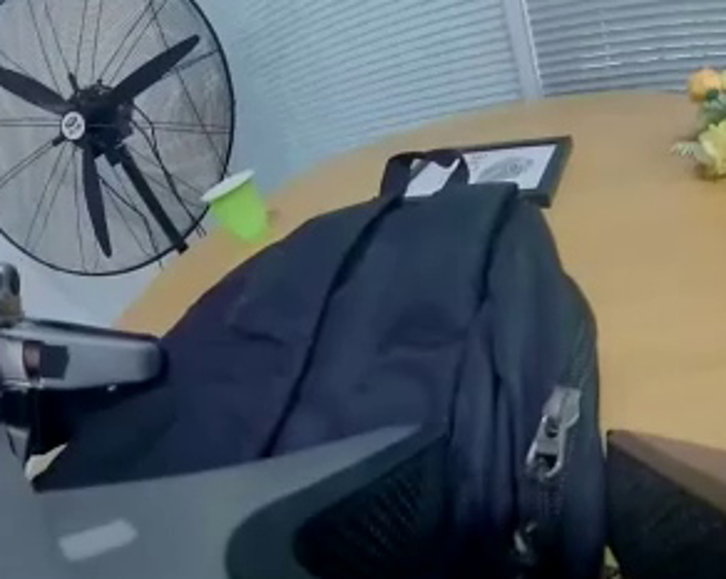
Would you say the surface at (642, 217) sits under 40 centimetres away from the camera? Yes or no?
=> yes
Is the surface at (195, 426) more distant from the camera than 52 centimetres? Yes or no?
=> no
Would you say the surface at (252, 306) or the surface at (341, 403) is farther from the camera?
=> the surface at (252, 306)
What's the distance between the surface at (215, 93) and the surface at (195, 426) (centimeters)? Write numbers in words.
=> ninety-two centimetres
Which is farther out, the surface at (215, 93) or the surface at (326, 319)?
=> the surface at (215, 93)
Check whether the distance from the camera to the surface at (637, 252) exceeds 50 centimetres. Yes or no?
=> no
